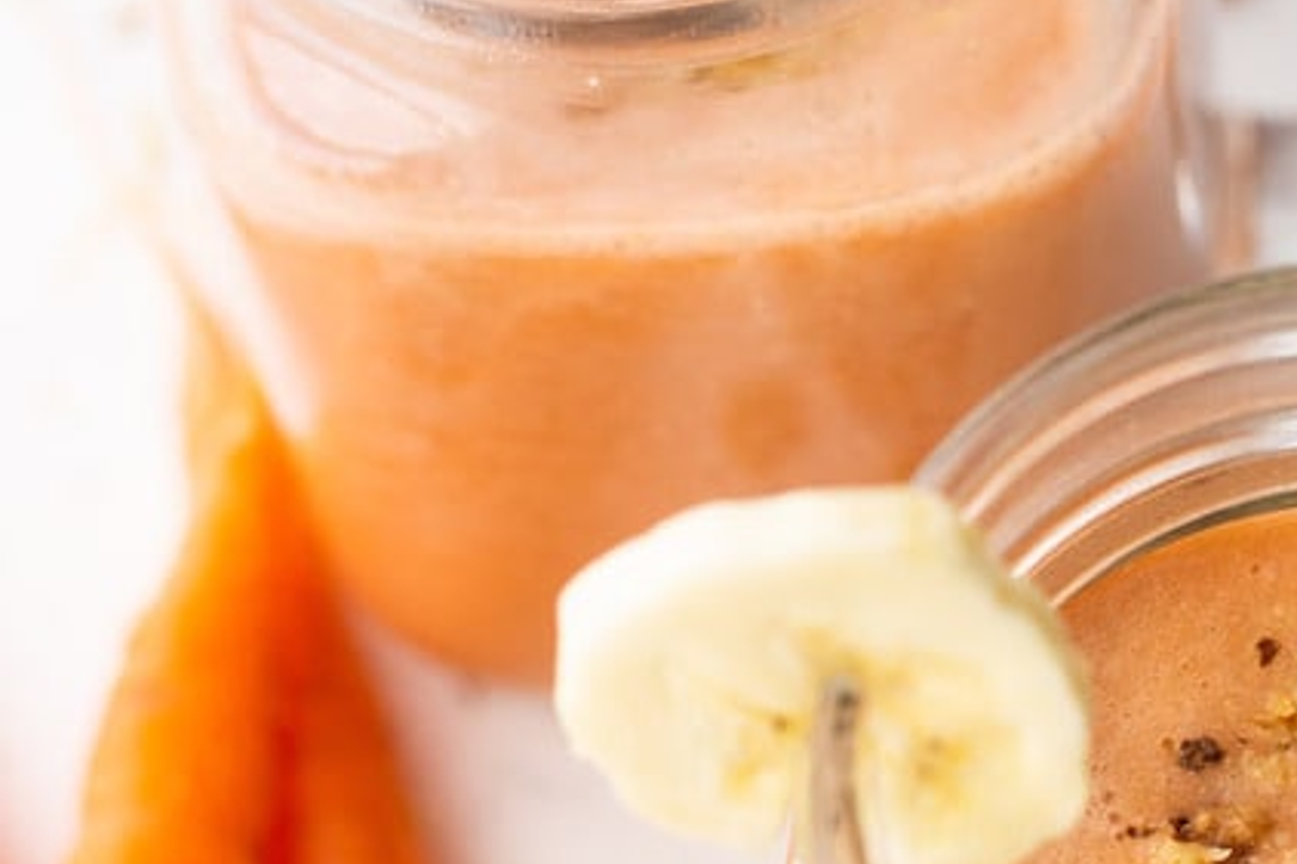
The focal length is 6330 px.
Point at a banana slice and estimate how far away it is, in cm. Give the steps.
Position in the image: (797, 628)
Edge pixels: (560, 616), (1089, 739)
Apparent size = sqrt((1089 - 560)^2 + (739 - 616)^2) = 543 px
Physical size: about 3.3 cm
Depth = focal length * physical size / apparent size = 6330 * 3.3 / 543 = 38.5 cm
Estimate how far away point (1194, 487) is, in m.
0.435
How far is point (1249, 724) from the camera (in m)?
0.432
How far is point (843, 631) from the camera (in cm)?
38.1
